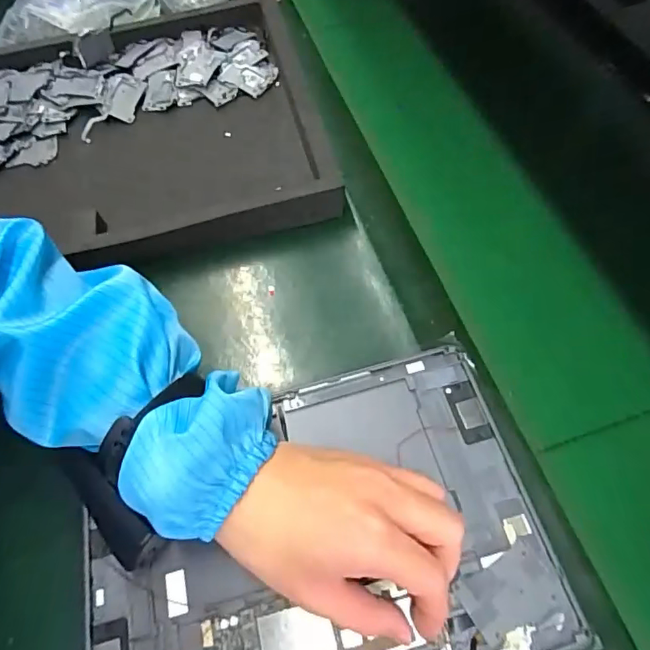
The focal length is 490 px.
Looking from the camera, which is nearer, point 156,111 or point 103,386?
point 103,386

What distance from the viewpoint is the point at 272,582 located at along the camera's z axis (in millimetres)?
257

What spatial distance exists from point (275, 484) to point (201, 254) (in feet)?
0.743

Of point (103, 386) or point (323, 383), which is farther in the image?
point (323, 383)

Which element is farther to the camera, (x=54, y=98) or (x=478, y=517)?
(x=54, y=98)

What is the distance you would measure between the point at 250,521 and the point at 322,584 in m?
0.044

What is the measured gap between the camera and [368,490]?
0.818 ft

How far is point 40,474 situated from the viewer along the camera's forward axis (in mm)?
355

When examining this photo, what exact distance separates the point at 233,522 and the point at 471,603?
135mm

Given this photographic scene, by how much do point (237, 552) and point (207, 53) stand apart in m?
0.458

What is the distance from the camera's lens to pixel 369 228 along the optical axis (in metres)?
0.420

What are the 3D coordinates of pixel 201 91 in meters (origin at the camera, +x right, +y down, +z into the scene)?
(-0.125, -0.235, 0.460)

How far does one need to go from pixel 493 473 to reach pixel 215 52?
45.9cm

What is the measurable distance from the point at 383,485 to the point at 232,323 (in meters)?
0.183

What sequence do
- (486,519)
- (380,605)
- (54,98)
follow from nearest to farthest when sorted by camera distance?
(380,605)
(486,519)
(54,98)

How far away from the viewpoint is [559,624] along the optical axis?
0.286 metres

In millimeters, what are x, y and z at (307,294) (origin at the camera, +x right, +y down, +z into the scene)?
(-15, -27, 397)

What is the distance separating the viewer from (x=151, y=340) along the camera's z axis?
0.898 feet

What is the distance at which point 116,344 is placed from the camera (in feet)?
0.882

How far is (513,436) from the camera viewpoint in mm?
350

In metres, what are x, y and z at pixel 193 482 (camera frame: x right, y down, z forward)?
(-0.061, 0.070, 0.236)

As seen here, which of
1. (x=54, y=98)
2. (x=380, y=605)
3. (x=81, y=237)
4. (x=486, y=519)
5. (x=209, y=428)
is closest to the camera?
(x=209, y=428)

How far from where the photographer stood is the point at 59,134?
443mm
